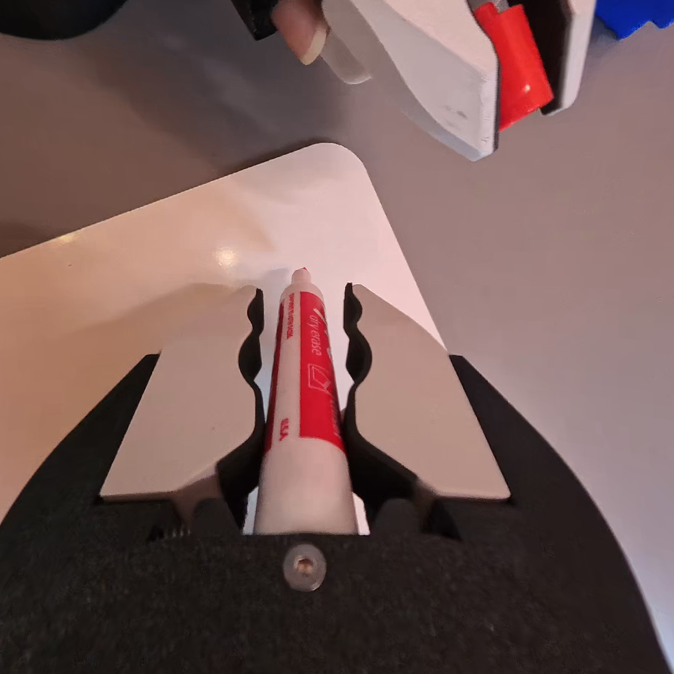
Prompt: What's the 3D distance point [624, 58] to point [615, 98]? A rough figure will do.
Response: about 0.03 metres

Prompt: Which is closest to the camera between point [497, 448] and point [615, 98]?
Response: point [497, 448]

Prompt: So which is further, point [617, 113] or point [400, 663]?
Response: point [617, 113]

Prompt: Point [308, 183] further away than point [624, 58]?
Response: no

